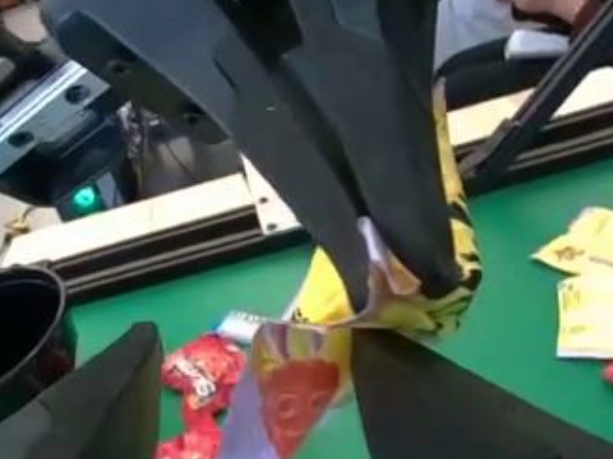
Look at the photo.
[request] how far away is the surface at (360, 392) from the surface at (310, 96)
[reply] 5.0 cm.
[request] how far between the surface at (501, 399) and the surface at (366, 255)
[reply] 2.7 cm.
[request] Measure the straight-line distance from the surface at (409, 60) to the surface at (570, 242).
[reply] 46.9 cm.
[request] What's the distance to the surface at (501, 399) from the camera position?
[reply] 7.9 cm.
[request] If I'm looking through this camera, how far away is the surface at (321, 156)?
[reply] 9.6 cm.
